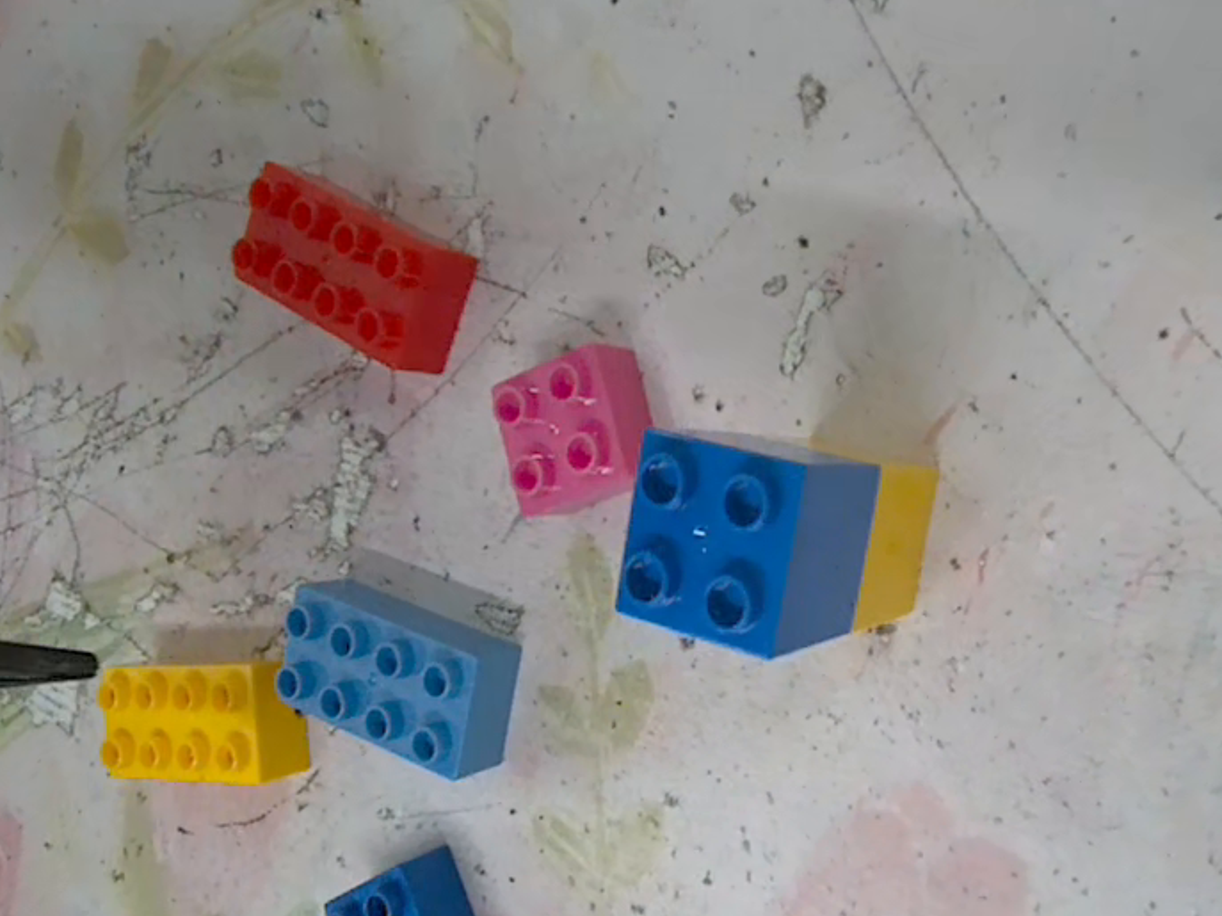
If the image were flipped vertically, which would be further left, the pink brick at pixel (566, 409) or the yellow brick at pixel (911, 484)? the pink brick
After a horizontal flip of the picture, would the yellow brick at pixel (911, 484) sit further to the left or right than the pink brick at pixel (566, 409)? left
